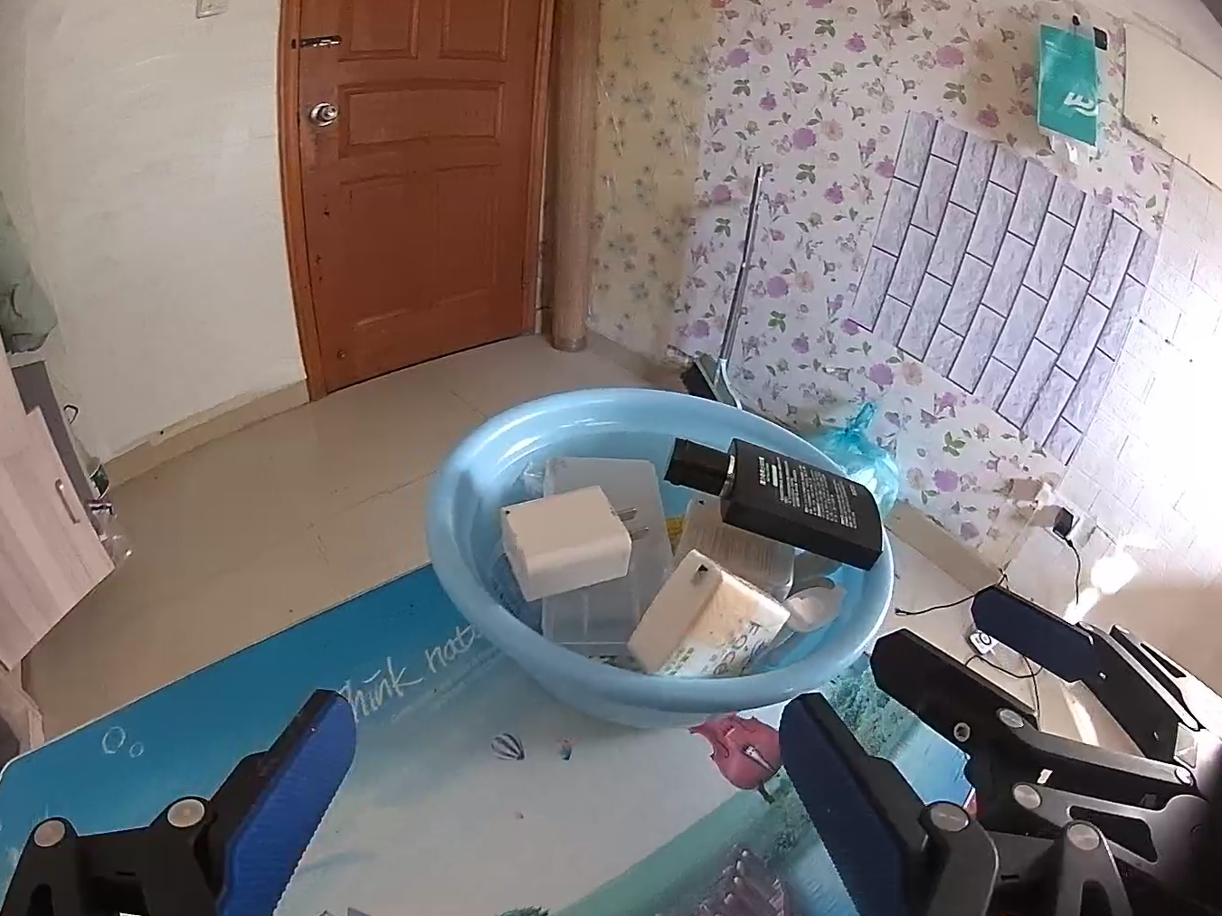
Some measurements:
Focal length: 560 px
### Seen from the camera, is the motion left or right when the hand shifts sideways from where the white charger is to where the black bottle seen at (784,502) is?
Right.

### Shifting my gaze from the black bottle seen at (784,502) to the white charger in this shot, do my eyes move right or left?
Left.

